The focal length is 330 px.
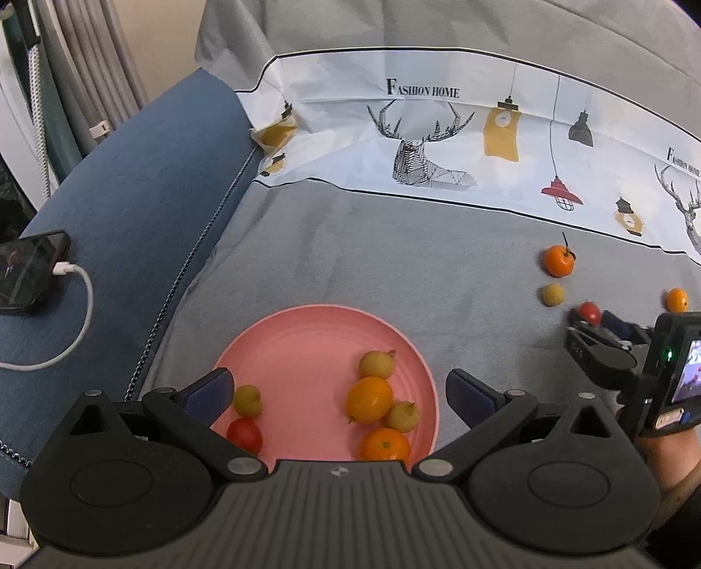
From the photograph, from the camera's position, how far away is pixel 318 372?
28.6 cm

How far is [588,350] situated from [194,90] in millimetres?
581

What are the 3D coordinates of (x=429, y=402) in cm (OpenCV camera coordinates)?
(7.1, 9.0, 25.0)

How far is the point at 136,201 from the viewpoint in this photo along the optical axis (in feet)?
0.873

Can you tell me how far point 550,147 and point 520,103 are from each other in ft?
0.314

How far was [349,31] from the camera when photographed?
389 millimetres

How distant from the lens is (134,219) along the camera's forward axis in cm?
26.2

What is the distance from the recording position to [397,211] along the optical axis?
1.349 feet

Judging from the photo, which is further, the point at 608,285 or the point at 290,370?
the point at 608,285

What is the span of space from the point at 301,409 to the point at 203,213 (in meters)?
0.256

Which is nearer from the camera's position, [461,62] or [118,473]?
[118,473]

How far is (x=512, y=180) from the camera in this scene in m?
0.430

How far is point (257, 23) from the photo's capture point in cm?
37.7

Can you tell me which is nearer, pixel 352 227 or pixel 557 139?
pixel 352 227

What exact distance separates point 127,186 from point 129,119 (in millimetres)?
186

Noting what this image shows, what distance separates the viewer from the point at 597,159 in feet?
1.374

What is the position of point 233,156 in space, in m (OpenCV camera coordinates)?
(-0.154, -0.191, 0.412)
